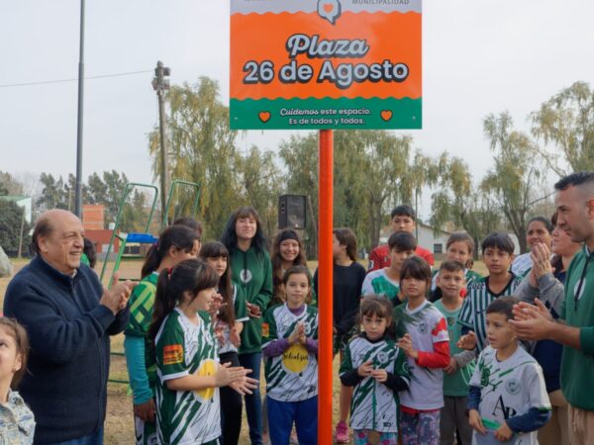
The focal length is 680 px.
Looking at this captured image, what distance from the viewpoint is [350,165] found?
34929 millimetres

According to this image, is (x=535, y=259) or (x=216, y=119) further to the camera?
(x=216, y=119)

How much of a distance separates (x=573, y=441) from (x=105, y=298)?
2.45 metres

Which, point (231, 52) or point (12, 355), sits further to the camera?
point (231, 52)

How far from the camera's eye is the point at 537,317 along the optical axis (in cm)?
326

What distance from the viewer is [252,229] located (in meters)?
5.57

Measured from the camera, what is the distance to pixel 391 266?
5589 millimetres

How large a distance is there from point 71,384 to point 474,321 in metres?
2.83

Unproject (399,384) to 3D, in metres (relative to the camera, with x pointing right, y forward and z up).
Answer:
(0.69, 4.59, -1.09)

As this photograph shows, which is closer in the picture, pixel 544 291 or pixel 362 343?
pixel 544 291

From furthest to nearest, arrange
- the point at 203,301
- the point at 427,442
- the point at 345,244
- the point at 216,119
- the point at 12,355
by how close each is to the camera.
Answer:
1. the point at 216,119
2. the point at 345,244
3. the point at 427,442
4. the point at 203,301
5. the point at 12,355

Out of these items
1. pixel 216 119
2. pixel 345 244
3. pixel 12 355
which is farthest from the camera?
pixel 216 119

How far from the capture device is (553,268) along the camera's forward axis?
4637mm

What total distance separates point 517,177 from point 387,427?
105 feet

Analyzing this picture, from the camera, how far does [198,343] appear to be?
3.82m

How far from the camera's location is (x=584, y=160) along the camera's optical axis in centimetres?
3256

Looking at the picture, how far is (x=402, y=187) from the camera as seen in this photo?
1398 inches

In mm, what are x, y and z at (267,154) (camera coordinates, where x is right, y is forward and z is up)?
(-1436, 33417, 3328)

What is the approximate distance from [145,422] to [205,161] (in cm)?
2657

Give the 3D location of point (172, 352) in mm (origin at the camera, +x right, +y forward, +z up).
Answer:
(-674, 3682, -705)

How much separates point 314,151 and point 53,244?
30463mm

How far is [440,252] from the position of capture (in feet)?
251

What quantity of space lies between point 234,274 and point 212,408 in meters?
1.79
